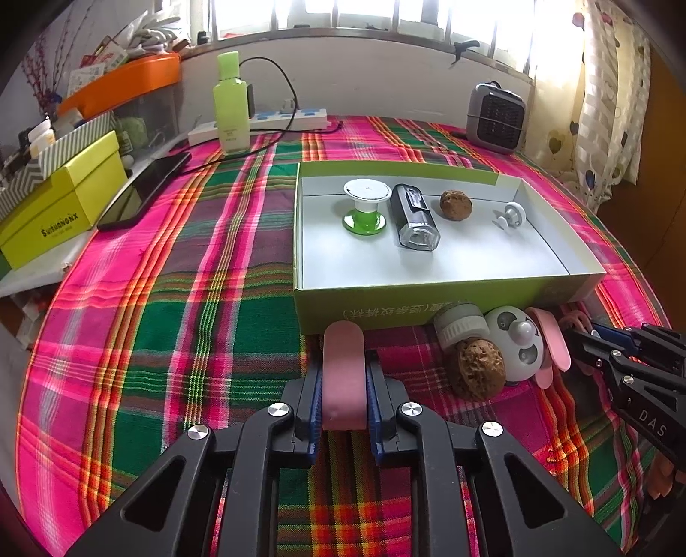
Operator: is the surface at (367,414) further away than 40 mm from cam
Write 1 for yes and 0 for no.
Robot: 1
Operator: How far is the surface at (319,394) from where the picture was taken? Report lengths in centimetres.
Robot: approximately 9.1 cm
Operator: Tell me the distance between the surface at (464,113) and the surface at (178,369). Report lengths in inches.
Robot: approximately 30.8 in
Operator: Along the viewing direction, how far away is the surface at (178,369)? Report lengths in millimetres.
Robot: approximately 122 mm
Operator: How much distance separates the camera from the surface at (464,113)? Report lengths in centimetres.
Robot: approximately 53.4 cm
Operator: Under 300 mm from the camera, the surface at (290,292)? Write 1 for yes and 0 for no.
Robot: 1
